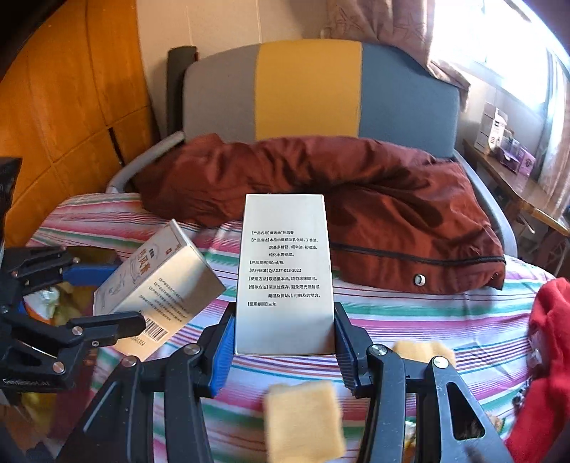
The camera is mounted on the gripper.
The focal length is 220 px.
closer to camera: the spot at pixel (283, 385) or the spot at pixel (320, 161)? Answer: spot at pixel (283, 385)
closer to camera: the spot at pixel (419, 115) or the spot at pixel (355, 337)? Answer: spot at pixel (355, 337)
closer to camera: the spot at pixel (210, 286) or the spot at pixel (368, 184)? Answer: spot at pixel (210, 286)
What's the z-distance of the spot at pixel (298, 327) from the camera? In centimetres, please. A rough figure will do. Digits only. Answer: 10
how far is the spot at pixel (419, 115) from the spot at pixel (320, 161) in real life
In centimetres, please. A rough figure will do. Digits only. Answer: 58
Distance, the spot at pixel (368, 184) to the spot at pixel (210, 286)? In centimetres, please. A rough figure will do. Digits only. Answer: 21
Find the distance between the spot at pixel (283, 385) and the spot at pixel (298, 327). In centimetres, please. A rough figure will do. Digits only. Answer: 11
